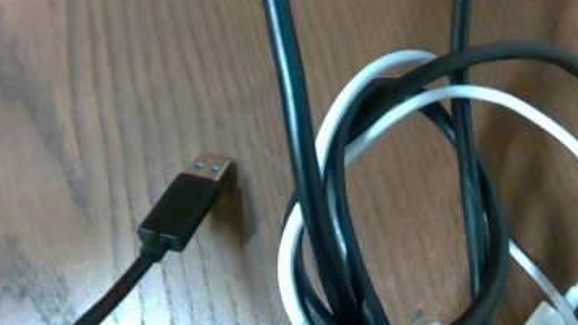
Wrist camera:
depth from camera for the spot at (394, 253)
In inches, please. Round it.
7in
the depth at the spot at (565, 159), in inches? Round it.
7in
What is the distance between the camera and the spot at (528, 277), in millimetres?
159mm
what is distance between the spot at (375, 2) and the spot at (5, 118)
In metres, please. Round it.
0.15m
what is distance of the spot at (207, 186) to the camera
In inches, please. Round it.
7in
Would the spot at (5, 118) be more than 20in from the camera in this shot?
no
